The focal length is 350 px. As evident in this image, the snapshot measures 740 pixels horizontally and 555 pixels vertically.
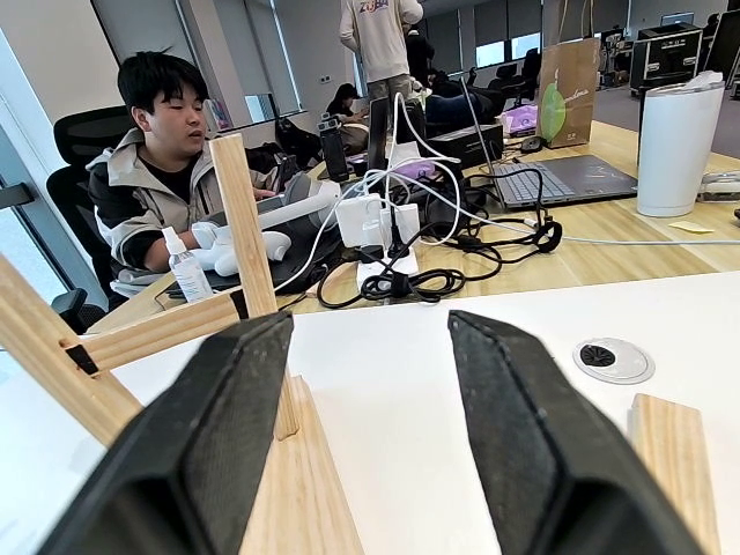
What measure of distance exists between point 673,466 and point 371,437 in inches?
7.65

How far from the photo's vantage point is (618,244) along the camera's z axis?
480 mm

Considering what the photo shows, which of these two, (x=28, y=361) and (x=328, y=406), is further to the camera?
(x=328, y=406)

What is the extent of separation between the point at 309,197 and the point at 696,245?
57.7 centimetres

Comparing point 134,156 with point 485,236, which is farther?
point 134,156

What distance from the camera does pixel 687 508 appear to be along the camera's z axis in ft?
0.601

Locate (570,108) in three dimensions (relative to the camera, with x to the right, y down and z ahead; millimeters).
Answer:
(551, -522, 964)

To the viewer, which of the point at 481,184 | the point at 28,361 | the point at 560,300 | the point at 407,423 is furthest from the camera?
the point at 481,184

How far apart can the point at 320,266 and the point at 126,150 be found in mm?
748

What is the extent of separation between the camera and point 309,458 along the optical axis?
0.808ft

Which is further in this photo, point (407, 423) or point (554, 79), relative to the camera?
point (554, 79)

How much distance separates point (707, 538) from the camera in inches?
6.74

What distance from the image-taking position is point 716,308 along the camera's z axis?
329 millimetres

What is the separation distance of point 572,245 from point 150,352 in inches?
20.72

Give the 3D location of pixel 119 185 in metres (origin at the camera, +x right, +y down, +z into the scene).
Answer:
(-0.639, -0.289, 0.899)

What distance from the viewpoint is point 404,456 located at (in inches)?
10.44

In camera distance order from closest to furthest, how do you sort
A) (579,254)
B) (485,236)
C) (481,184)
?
(579,254) → (485,236) → (481,184)

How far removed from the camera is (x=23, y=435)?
377 millimetres

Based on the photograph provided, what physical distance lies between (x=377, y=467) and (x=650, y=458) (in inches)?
6.82

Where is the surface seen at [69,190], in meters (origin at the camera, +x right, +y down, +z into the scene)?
(-0.918, -0.332, 1.073)

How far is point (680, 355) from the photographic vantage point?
0.293 meters

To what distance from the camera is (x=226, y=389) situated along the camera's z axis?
62 millimetres

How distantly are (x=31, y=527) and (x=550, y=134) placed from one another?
50.30 inches
